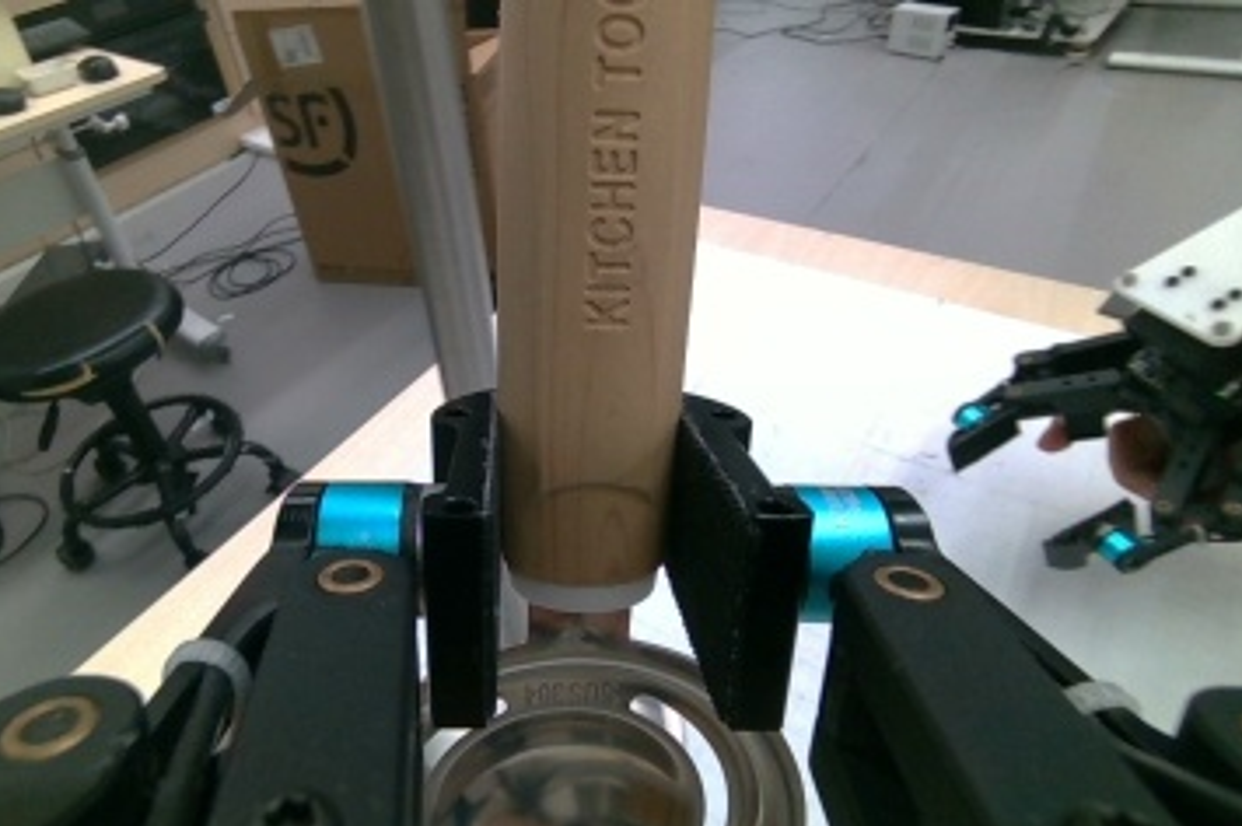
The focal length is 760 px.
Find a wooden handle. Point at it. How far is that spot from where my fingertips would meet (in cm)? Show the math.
Where the fingertips would meet: pixel (576, 470), depth: about 11.4 cm
Wooden handle: pixel (596, 264), depth: about 8.8 cm
Ahead = object depth - fingertip depth = 8.8 - 11.4 = -2.6 cm
Right of the fingertips: about 0.0 cm
Down from the fingertips: about -2.5 cm
Distance = sqrt(ahead^2 + right^2 + down^2) = sqrt((-2.6)^2 + 0.0^2 + (-2.5)^2) = 3.6 cm
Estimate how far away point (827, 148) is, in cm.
222.9
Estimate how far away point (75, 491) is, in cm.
142.5
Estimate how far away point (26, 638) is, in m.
1.263
